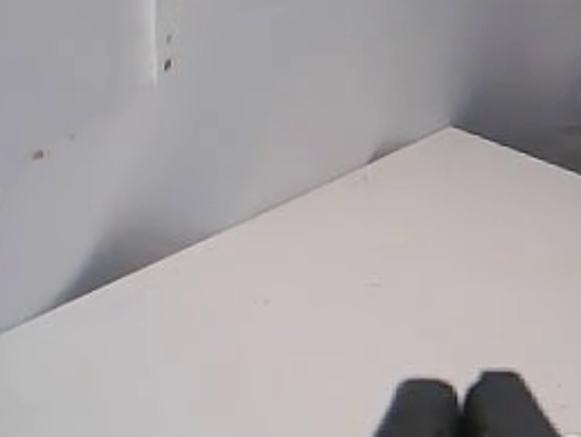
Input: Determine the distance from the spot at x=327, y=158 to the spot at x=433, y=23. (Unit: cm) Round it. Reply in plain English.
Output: The actual distance between the spot at x=327, y=158 and the spot at x=433, y=23 is close to 15 centimeters.
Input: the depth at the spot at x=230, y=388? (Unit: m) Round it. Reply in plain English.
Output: The camera is separated from the spot at x=230, y=388 by 0.68 meters.
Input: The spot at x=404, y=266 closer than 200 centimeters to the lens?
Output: Yes
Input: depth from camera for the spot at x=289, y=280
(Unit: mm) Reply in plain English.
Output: In camera coordinates, the spot at x=289, y=280 has a depth of 793 millimeters.
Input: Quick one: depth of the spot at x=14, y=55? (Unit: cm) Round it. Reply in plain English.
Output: The distance between the lens and the spot at x=14, y=55 is 64 centimeters.
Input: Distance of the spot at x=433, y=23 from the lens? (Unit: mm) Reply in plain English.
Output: The distance between the lens and the spot at x=433, y=23 is 923 millimeters.
